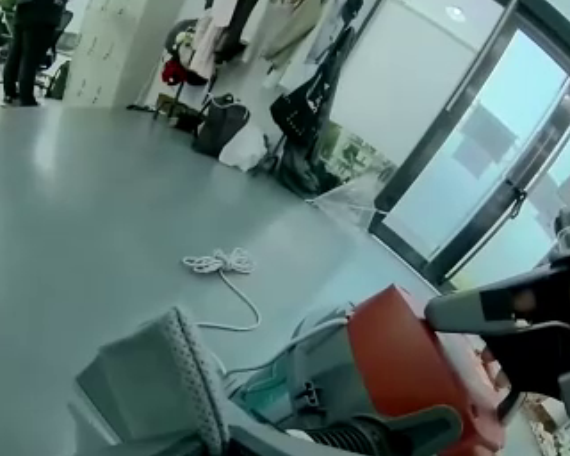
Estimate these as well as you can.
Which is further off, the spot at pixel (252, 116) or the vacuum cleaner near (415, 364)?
The spot at pixel (252, 116) sits farther back.

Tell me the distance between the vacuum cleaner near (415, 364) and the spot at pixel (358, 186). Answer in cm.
Approximately 233.1 centimetres.

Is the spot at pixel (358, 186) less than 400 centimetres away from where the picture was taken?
yes

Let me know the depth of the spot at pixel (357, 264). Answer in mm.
1721 millimetres, roughly.

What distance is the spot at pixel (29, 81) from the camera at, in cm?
I'd estimate 161.8 centimetres.

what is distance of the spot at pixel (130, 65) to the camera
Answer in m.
Depth: 2.240 metres.

